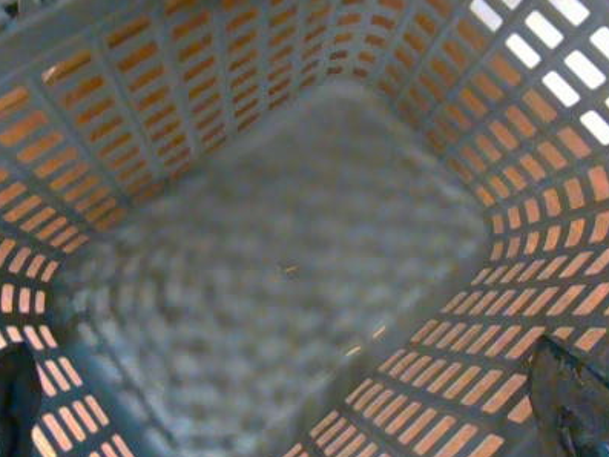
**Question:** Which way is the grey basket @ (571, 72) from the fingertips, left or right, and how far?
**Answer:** Best guess: 0.175 metres right.

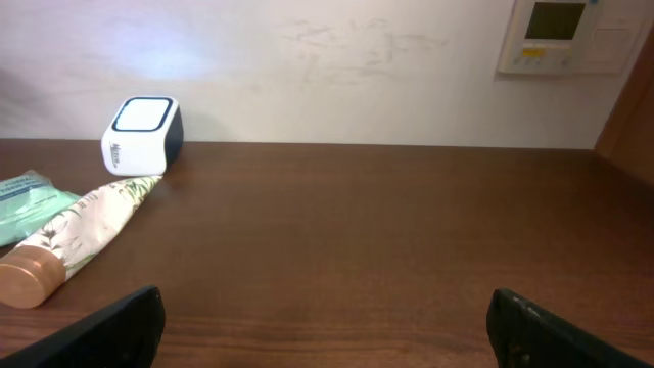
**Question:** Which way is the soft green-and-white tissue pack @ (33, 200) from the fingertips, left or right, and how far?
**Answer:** Best guess: 0.327 metres left.

